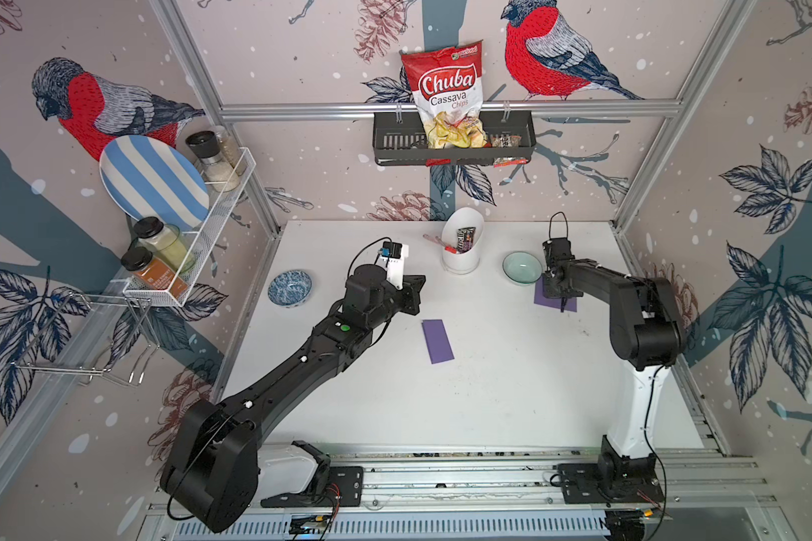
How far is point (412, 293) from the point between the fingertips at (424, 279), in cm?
11.1
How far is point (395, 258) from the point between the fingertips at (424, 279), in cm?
12.7
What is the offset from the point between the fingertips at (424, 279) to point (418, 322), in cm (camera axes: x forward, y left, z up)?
19.2, 1.9, -13.2
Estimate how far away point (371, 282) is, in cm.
61.2
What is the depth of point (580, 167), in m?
1.148
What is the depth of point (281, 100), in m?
0.945
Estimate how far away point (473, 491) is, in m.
0.746
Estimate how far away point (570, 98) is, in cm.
97.1
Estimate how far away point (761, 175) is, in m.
0.741
